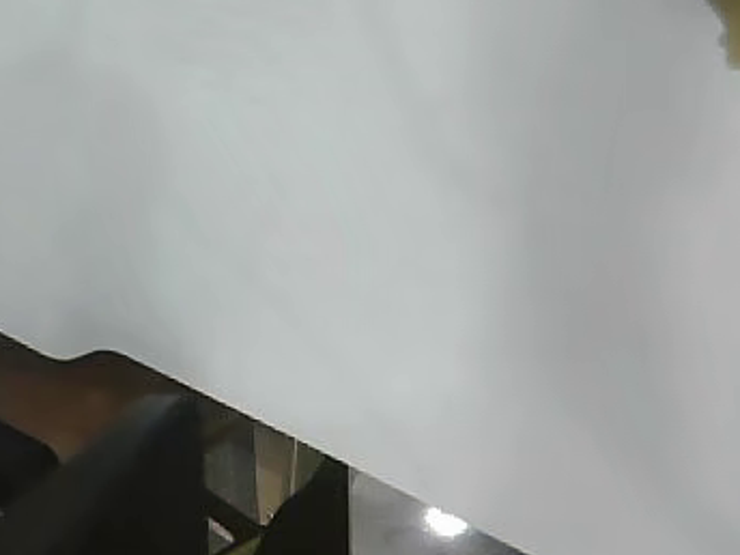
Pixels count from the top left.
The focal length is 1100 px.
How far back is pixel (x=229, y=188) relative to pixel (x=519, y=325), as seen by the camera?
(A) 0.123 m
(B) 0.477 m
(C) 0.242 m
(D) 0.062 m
(D) 0.062 m
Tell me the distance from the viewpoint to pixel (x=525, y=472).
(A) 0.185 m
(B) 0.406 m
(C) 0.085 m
(B) 0.406 m
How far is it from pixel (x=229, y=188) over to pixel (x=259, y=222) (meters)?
0.019 m
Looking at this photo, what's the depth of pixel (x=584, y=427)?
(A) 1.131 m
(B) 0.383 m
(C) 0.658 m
(B) 0.383 m
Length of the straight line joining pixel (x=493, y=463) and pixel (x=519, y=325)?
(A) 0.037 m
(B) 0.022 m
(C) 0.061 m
(C) 0.061 m
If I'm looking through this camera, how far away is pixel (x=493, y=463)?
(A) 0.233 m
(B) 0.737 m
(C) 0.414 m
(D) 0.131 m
(C) 0.414 m
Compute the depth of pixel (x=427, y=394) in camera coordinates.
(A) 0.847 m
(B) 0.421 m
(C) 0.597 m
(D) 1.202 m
(B) 0.421 m
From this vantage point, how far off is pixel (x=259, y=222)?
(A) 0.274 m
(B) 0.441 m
(B) 0.441 m
